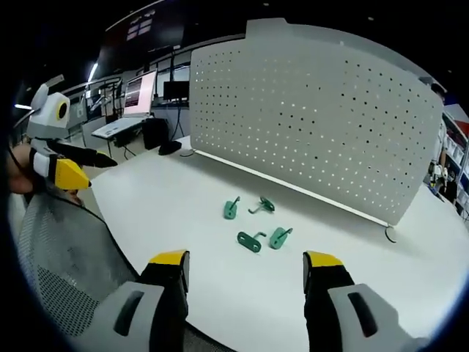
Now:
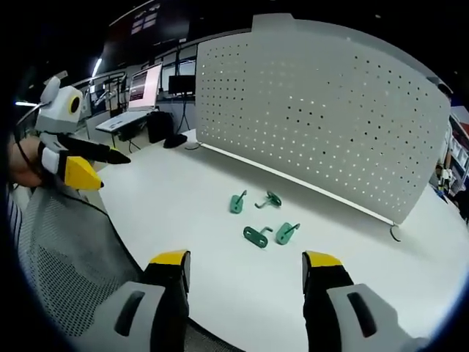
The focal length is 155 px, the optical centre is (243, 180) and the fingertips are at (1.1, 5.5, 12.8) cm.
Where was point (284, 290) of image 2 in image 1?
[278, 294]
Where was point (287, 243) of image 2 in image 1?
[281, 248]
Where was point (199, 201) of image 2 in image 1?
[194, 207]
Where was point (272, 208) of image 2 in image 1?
[265, 213]
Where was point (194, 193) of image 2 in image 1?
[189, 199]
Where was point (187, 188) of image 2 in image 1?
[181, 194]
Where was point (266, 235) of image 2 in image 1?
[259, 240]
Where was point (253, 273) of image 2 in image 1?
[248, 277]
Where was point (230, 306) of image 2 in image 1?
[227, 310]
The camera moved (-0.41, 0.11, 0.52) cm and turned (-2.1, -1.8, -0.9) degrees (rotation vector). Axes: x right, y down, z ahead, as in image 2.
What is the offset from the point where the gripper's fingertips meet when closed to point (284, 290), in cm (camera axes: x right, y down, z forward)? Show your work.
Same point in image 1: (278, 294)
Lens distortion: too large to triangulate
Depth ≈ 16.8 cm
Right of the camera ≈ 5.6 cm
Down from the camera ≈ 15.2 cm
Offset = (right, down, depth) - fingertips = (5.6, 15.2, 16.8) - (1.1, 5.5, 12.8) = (4.5, 9.7, 4.0) cm
Between the fingers? no
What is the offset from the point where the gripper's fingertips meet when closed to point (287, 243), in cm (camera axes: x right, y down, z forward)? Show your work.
Same point in image 1: (281, 248)
Lens distortion: small
Without the rotation = (281, 248) rotated by (2.1, 1.8, 0.9) degrees = (285, 242)
Disparity in x = 285 - 287 = -2 px, too small to triangulate
Depth ≈ 23.6 cm
Right of the camera ≈ 7.3 cm
Down from the camera ≈ 10.6 cm
Offset = (right, down, depth) - fingertips = (7.3, 10.6, 23.6) - (1.1, 5.5, 12.8) = (6.2, 5.1, 10.8) cm
Between the fingers? no
